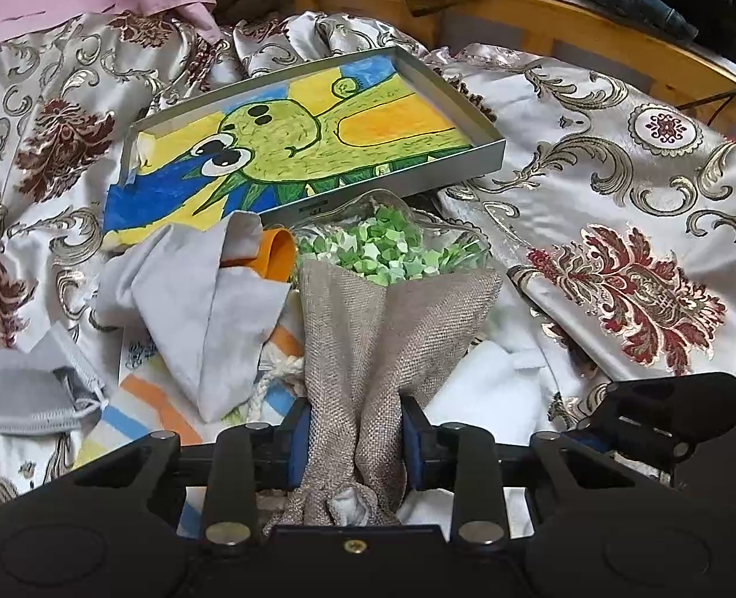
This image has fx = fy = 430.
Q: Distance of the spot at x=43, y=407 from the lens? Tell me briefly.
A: The estimated depth of the spot at x=43, y=407 from the camera is 19.6 cm.
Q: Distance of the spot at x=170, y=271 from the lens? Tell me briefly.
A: The estimated depth of the spot at x=170, y=271 from the camera is 19.5 cm.
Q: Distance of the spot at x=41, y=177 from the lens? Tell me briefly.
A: The estimated depth of the spot at x=41, y=177 from the camera is 39.8 cm.
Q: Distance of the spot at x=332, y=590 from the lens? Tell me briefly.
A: The estimated depth of the spot at x=332, y=590 from the camera is 4.7 cm.
